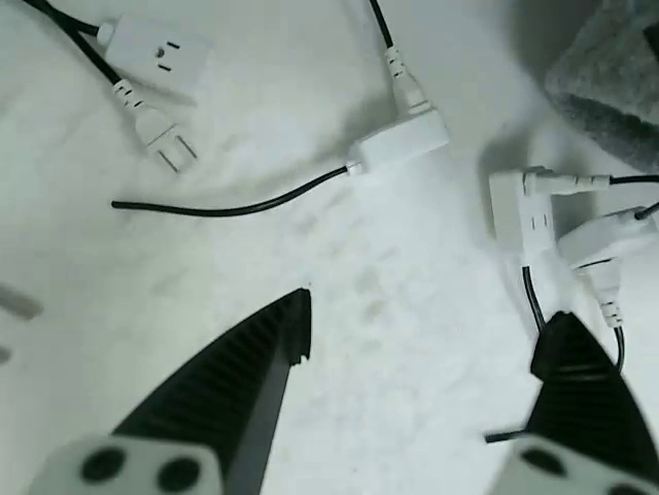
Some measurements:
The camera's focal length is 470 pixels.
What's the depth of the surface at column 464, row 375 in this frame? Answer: About 29.9 cm
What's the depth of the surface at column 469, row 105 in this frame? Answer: About 29.3 cm
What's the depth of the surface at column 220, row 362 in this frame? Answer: About 10.1 cm
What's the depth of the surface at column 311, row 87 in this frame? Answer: About 27.8 cm
